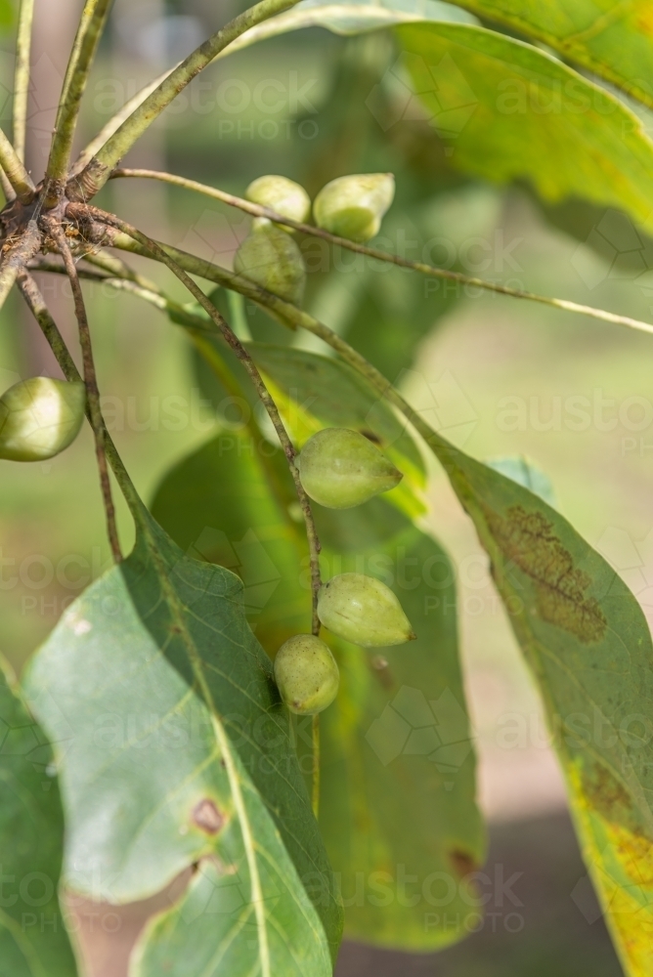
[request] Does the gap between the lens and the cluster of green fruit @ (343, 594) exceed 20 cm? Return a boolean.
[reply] true
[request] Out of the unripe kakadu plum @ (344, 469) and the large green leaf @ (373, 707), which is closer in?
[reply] the unripe kakadu plum
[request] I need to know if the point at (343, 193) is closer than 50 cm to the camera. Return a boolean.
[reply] true
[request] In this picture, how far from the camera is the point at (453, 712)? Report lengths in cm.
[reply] 34.3 cm
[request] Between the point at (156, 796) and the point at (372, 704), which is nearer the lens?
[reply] the point at (156, 796)
